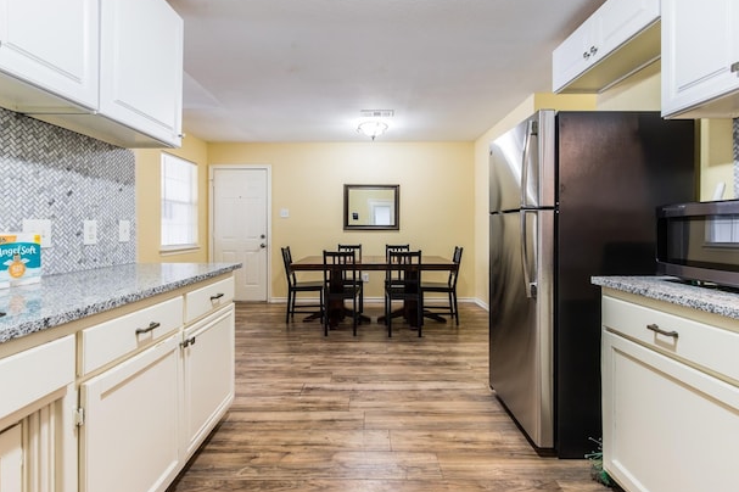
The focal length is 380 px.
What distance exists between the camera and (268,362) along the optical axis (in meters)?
3.11

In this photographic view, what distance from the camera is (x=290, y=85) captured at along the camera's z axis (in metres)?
3.37

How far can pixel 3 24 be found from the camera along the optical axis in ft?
3.42

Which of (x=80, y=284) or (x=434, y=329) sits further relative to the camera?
(x=434, y=329)

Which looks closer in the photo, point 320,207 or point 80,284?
point 80,284

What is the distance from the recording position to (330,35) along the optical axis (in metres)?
2.50

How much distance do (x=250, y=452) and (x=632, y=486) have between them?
63.2 inches

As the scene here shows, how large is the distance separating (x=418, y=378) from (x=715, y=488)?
1870 mm

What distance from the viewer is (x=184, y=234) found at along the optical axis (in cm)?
497

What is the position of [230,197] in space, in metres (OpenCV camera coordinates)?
(-2.02, -0.70, 5.56)

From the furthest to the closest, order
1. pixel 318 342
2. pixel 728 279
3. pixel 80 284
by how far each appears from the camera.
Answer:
pixel 318 342
pixel 80 284
pixel 728 279

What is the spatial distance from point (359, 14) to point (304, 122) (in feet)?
7.75

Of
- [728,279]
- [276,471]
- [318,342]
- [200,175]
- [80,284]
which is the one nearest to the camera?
[728,279]

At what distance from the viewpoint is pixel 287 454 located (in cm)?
184

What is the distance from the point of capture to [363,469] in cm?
174

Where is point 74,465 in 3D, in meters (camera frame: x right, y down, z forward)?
(-0.76, 0.56, 0.99)

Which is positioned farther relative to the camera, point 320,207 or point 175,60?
point 320,207

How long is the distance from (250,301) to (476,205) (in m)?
3.55

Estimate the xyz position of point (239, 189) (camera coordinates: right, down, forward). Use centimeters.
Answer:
(-190, -83, 556)

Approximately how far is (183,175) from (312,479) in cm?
439

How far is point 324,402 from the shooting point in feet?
7.89

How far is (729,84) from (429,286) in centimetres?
330

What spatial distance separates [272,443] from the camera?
6.35ft
